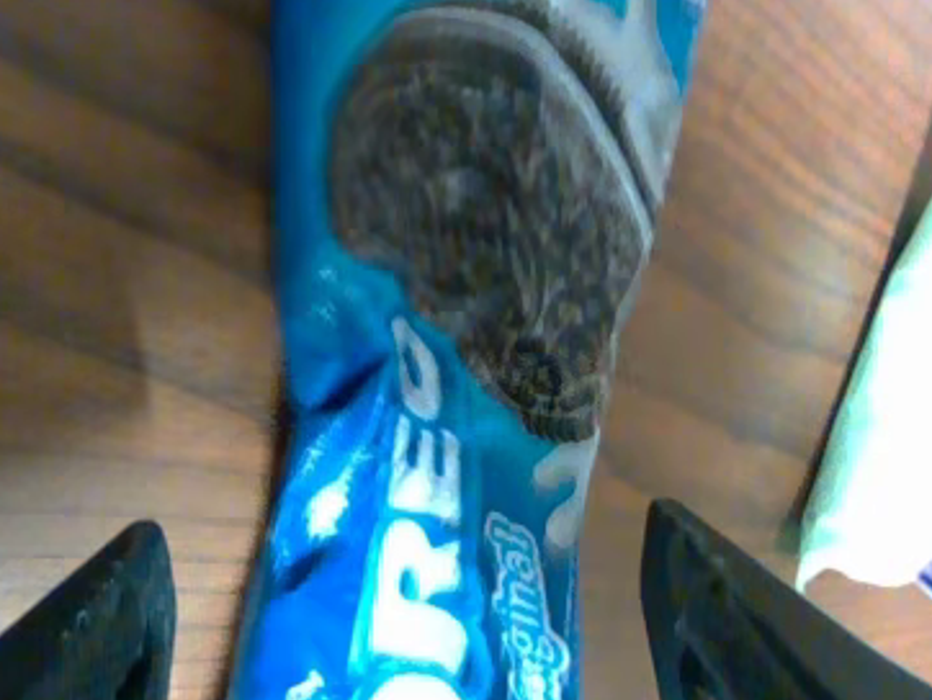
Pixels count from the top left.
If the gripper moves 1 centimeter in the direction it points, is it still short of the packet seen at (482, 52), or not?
yes
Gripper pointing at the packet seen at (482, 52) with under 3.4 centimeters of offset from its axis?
no
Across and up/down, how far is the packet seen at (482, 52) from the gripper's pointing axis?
right: 1.1 centimeters, up: 5.5 centimeters
